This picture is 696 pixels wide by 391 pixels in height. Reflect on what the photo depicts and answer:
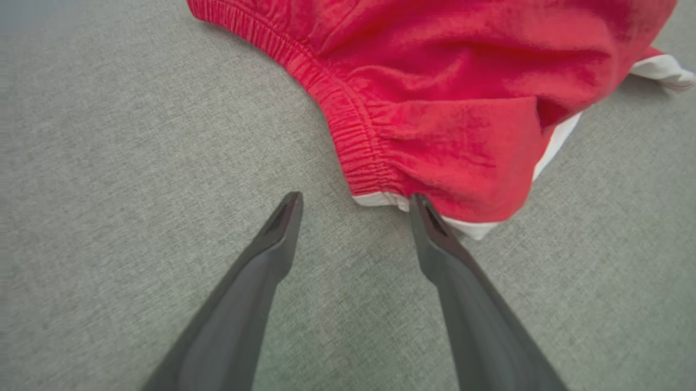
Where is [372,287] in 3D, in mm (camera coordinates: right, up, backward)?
(11, -44, -114)

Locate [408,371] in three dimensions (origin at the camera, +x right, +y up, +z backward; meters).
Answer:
(0.025, -0.075, -0.104)

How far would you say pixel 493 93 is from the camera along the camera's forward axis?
0.369ft

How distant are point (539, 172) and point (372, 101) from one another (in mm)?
101

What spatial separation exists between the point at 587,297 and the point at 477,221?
7.7 centimetres

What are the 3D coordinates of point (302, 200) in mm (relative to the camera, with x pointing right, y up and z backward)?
(-17, -6, -102)

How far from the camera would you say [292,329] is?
0.10m

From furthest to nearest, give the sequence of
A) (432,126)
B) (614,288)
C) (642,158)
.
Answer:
(642,158) → (614,288) → (432,126)

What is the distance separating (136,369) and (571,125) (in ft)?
0.79

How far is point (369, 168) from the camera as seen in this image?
113 millimetres

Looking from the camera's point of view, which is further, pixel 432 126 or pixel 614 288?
pixel 614 288

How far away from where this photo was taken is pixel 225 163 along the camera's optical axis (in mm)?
129

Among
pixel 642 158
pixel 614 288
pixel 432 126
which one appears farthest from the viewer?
pixel 642 158

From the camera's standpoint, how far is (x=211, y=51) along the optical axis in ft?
0.52

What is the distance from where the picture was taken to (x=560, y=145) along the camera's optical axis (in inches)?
5.72

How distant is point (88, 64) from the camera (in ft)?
0.49

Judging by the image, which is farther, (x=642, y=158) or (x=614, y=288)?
(x=642, y=158)

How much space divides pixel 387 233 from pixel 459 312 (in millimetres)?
59

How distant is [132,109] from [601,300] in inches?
10.22

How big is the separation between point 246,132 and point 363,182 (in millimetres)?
68

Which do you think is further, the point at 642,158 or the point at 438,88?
the point at 642,158

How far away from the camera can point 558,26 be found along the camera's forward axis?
0.333 ft

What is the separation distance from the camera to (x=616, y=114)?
0.554ft
